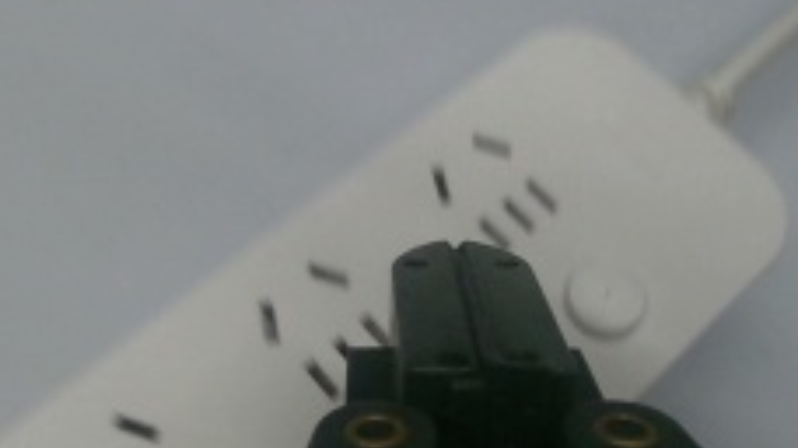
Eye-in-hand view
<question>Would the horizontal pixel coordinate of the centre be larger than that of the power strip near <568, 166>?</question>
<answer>no</answer>
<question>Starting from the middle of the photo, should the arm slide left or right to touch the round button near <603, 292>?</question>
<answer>right</answer>
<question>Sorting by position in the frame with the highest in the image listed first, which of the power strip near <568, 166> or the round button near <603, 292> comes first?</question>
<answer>the power strip</answer>
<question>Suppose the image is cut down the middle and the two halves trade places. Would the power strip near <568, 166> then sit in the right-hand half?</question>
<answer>no</answer>
